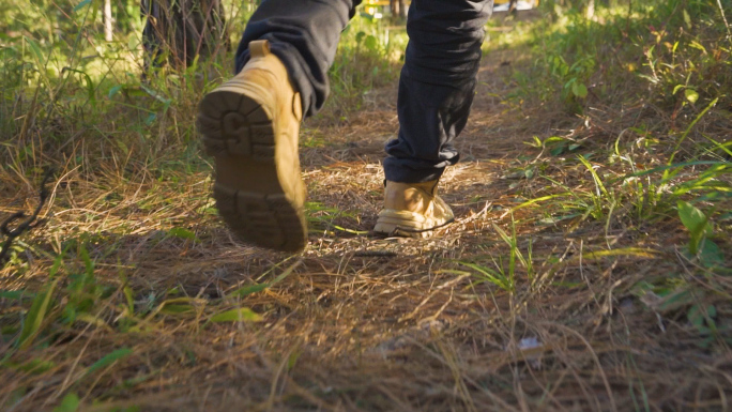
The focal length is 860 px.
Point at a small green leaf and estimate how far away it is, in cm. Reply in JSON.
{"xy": [36, 316], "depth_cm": 116.4}
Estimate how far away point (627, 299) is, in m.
1.236
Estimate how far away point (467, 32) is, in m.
1.511
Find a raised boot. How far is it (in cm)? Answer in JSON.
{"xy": [257, 152], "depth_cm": 123.7}
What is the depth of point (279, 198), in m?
1.266
